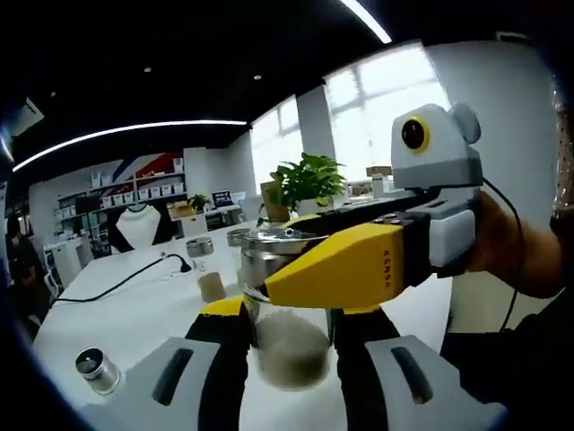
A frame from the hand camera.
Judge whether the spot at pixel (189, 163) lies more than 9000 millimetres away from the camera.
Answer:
no
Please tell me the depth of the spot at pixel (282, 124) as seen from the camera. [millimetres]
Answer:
3421 millimetres
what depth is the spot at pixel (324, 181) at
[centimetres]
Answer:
91.8 centimetres
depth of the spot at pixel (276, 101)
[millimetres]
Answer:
3320 millimetres
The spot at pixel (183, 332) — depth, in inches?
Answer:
8.9 inches
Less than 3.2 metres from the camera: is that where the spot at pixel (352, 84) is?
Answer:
yes
